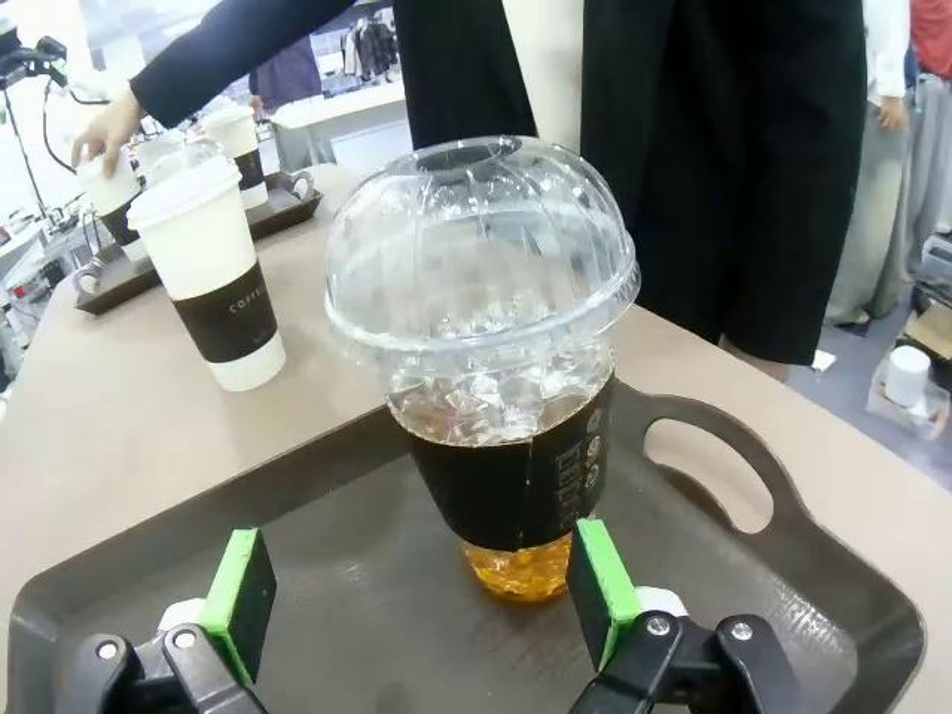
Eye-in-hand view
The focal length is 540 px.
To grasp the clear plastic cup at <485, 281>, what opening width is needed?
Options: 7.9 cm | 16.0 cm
7.9 cm
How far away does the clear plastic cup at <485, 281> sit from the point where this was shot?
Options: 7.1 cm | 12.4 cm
12.4 cm
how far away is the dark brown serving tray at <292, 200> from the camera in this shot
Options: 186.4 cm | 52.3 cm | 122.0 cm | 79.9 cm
79.9 cm
